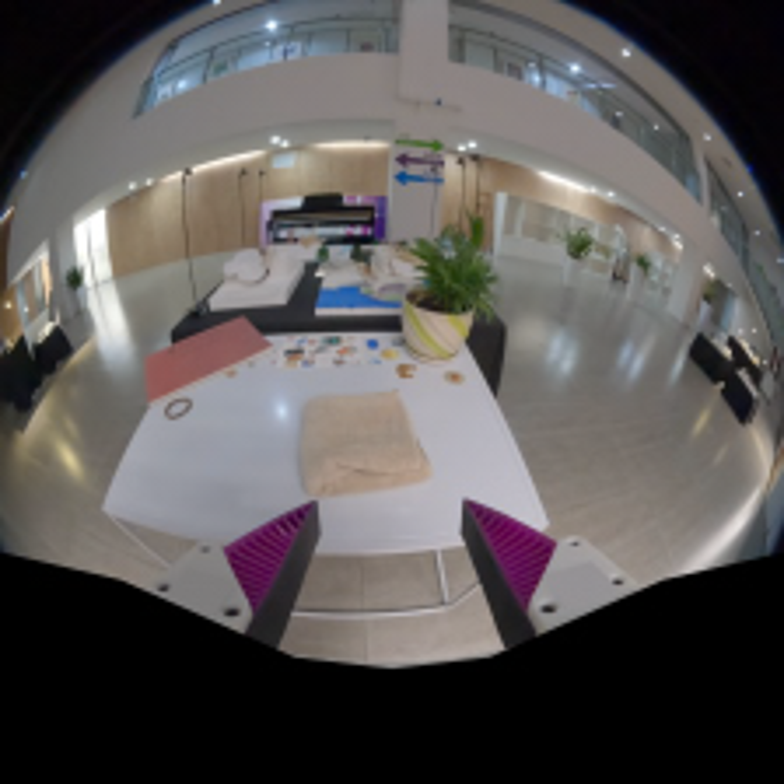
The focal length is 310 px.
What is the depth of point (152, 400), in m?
0.571
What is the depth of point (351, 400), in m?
0.624
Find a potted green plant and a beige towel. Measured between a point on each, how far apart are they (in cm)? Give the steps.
Potted green plant: at (460, 278), depth ≈ 61.8 cm
Beige towel: at (348, 442), depth ≈ 51.5 cm
Offset in the image plane ≈ 39.8 cm
Depth offset = 61.8 − 51.5 = 10.3 cm
Distance = √(offset in the image plane² + depth offset²) = √(39.8² + 10.3²) = 41.1 cm
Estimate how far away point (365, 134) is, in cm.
333.3
